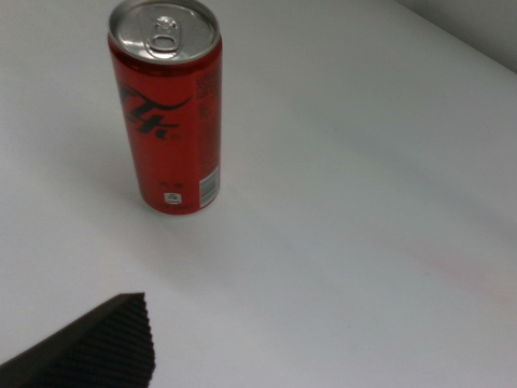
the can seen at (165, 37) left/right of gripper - left
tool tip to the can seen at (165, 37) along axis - 145 mm
